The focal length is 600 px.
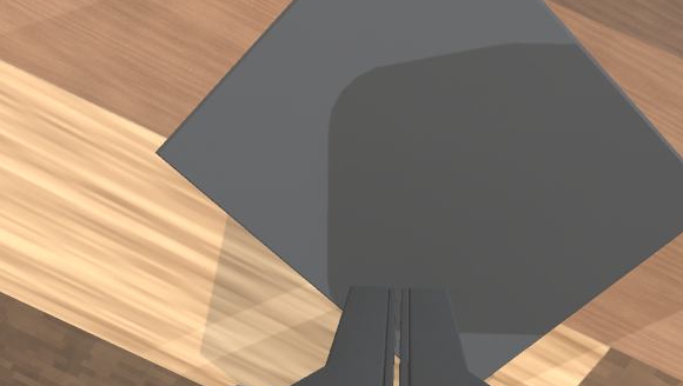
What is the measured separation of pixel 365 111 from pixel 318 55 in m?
0.01

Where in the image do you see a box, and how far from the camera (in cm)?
(437, 138), 12.7 cm

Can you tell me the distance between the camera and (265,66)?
12.4cm

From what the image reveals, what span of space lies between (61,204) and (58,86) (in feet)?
0.17

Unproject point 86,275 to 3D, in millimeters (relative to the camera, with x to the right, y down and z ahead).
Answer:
(-110, 36, 271)

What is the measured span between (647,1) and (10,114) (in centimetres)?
24.5

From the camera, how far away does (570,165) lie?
12.6cm

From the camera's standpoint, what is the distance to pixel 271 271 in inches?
10.29

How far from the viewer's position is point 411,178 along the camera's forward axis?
0.13 m

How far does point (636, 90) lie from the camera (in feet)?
0.70

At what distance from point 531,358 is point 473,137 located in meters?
0.17

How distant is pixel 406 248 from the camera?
0.14m

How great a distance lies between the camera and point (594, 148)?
12.4cm

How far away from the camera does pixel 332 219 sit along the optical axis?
13.7 cm

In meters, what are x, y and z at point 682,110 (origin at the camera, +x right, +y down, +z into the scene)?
(0.129, -0.031, 0.216)
